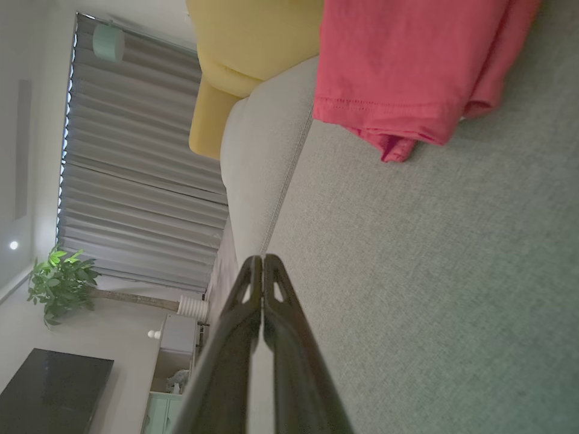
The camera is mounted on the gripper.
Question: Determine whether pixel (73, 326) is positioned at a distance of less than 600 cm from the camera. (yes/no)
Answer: yes

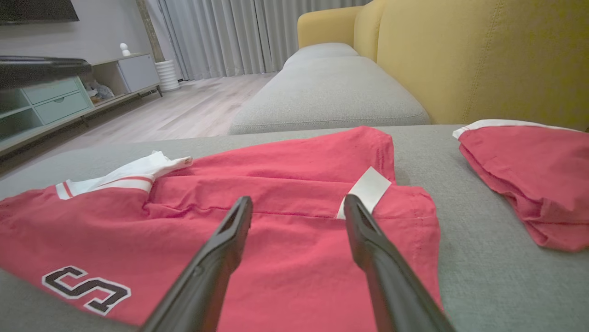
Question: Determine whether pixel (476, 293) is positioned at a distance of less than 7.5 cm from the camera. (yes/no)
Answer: no

